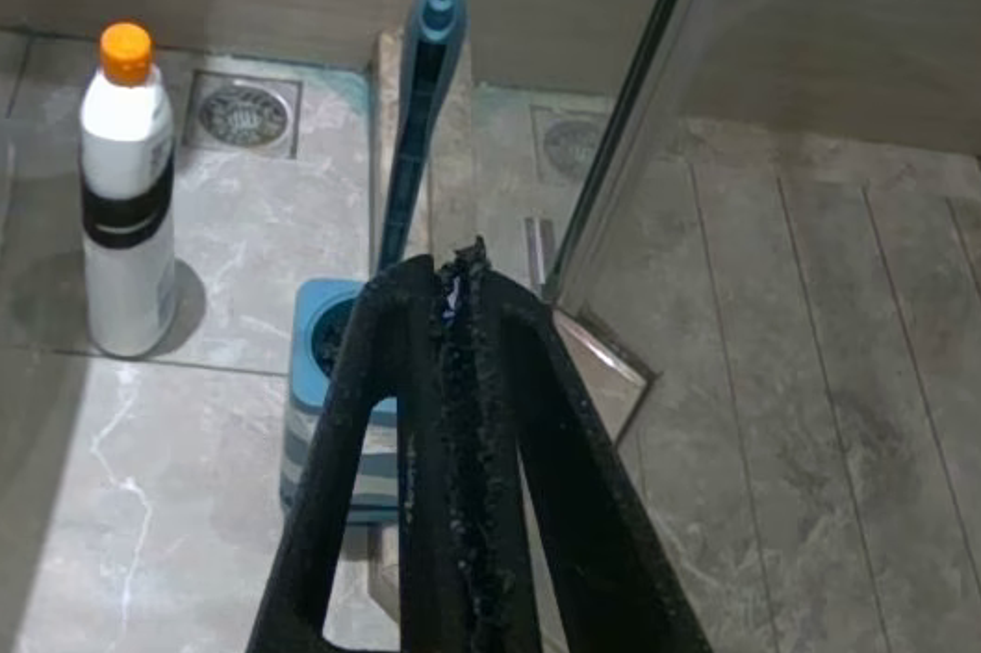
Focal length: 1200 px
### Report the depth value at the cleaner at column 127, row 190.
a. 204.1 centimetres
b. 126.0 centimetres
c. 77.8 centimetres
c

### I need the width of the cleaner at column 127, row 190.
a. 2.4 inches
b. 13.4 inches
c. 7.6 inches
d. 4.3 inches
a

